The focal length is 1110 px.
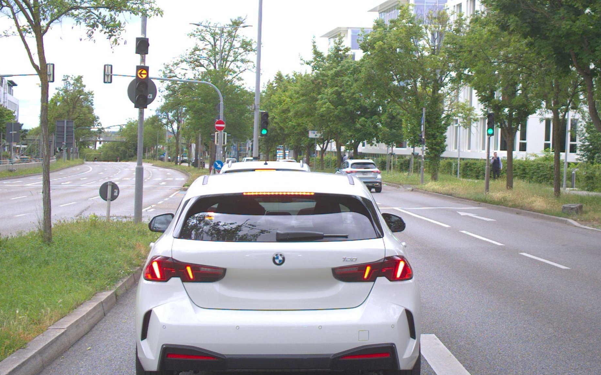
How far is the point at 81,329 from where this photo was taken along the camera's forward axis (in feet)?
31.1

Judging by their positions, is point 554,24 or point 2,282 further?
point 554,24

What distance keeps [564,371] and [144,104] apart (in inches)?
595

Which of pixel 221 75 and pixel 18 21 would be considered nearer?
pixel 18 21

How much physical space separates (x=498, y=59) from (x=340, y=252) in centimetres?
3317

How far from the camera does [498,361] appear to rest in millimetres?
8829

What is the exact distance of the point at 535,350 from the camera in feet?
30.8

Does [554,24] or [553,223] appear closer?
[553,223]

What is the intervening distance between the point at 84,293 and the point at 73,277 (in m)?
1.17

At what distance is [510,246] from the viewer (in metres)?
21.2

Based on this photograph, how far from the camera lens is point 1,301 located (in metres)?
10.3

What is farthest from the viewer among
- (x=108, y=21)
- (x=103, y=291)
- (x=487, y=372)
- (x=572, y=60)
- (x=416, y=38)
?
(x=416, y=38)

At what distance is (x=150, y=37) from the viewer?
22415 millimetres

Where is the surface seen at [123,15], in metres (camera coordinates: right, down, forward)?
(-2.59, -2.51, 16.34)

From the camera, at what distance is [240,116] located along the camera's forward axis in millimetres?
64808

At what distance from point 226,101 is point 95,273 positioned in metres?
52.8

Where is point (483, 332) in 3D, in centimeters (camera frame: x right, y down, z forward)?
(169, 133, 1030)

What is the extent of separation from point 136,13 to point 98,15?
2.52 ft

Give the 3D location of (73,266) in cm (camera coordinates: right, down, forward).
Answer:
(-271, 93, 1329)

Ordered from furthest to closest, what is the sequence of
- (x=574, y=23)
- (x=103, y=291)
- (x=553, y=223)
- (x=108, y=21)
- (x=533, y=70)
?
1. (x=533, y=70)
2. (x=574, y=23)
3. (x=553, y=223)
4. (x=108, y=21)
5. (x=103, y=291)

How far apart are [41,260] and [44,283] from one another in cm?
222

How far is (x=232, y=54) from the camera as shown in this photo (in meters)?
76.8

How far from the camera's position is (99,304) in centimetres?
1105
